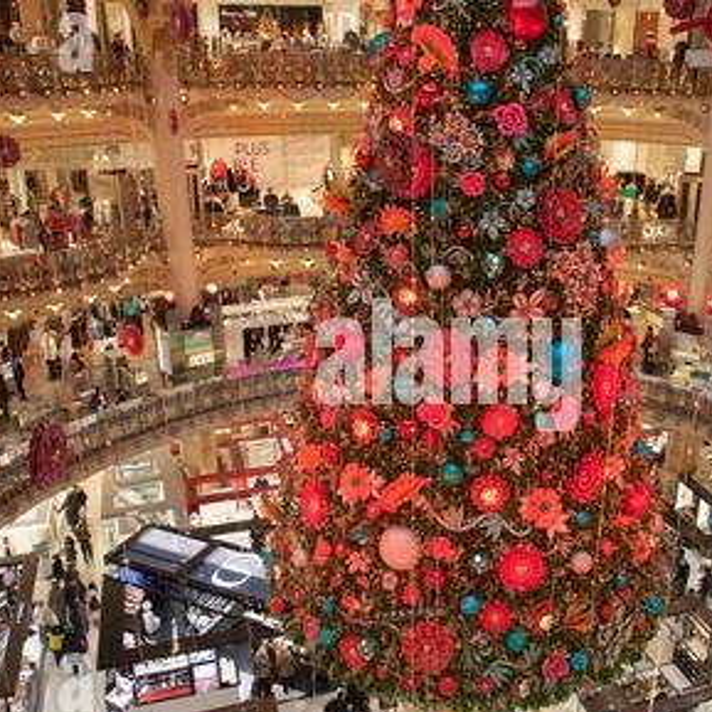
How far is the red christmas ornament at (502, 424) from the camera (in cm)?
584.8
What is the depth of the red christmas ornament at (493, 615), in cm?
622.7
